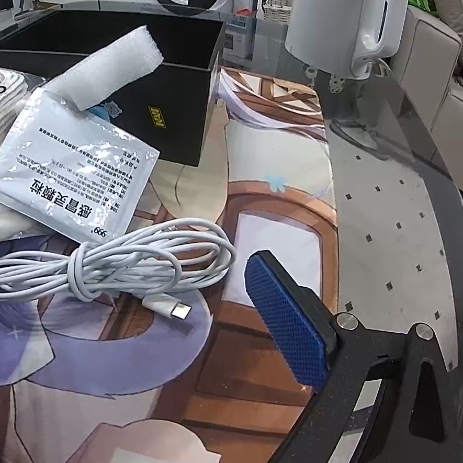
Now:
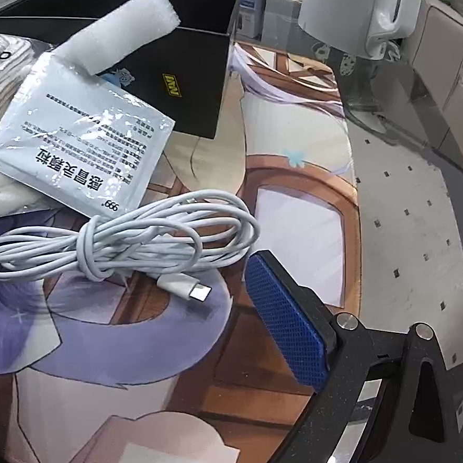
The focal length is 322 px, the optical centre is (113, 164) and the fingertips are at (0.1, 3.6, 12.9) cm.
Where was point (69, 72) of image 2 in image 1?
[60, 107]
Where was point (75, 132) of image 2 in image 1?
[66, 164]
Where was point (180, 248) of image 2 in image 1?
[163, 270]
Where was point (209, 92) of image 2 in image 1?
[192, 123]
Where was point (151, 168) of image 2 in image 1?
[137, 196]
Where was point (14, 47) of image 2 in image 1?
[9, 82]
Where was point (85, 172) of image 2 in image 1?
[75, 202]
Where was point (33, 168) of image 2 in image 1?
[27, 198]
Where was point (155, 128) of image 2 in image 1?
[141, 159]
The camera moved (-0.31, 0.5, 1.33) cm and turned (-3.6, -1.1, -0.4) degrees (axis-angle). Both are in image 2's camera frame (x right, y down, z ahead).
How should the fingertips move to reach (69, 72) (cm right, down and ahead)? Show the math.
Same point in image 1: (60, 107)
Lens distortion: too large to triangulate
Depth by eye ~ 16.8 cm
Right of the camera ~ -2.4 cm
Down from the camera ~ -5.0 cm
Offset = (right, down, depth) - fingertips = (-2.4, -5.0, 16.8) - (0.1, 3.6, 12.9) = (-2.5, -8.6, 3.9) cm
Between the fingers? no
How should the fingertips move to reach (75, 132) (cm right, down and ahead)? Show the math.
Same point in image 1: (66, 164)
Lens distortion: small
With the camera's turn undone = (66, 164) rotated by (3.6, 1.1, 0.4) degrees = (72, 143)
Parallax in y = 143 - 132 = 11 px
Pixels from centre = 143 - 164 = -21 px
Depth = (focal length * move down - pixels from centre * move ahead) / parallax = (322 * 0.5 - (-21) * 1.33) / 11 = (161 - (-27.93)) / 11 = 188.93 / 11 = 17.2 cm
Right of the camera = (x - centre x) * depth / focal length = (75 - 113) * 17.2 / 322 = -2.0 cm
Down from the camera = (y - centre y) * depth / focal length = (132 - 164) * 17.2 / 322 = -1.7 cm
Offset = (right, down, depth) - fingertips = (-2.0, -1.7, 17.2) - (0.1, 3.6, 12.9) = (-2.1, -5.3, 4.3) cm
Between the fingers? no
